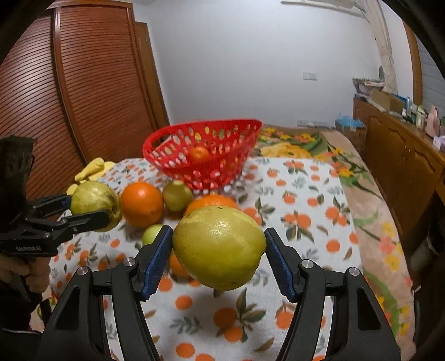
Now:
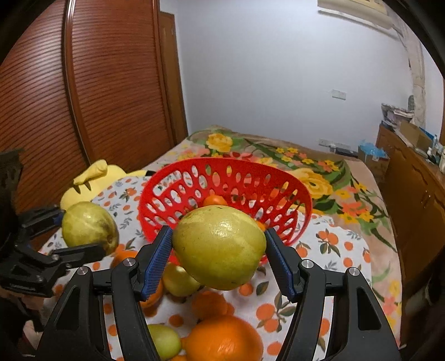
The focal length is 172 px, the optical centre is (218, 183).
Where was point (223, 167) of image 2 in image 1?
[202, 128]
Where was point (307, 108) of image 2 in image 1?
[281, 93]
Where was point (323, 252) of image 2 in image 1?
[291, 173]
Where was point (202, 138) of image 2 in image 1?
hidden
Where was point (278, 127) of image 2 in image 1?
[257, 115]
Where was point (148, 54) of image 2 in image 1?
[128, 61]
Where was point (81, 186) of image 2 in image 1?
[82, 181]
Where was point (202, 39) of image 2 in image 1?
[175, 42]
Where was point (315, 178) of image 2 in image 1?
[293, 149]
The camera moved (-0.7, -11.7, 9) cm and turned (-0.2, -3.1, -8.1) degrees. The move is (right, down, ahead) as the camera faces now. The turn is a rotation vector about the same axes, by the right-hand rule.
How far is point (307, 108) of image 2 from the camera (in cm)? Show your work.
Same point in image 1: (281, 93)
Lens distortion: too large to triangulate
Depth by eye ≈ 160.0 cm
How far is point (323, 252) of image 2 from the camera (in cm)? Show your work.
Same point in image 1: (291, 173)
Lens distortion: too large to triangulate
Depth by eye ≈ 23.4 cm
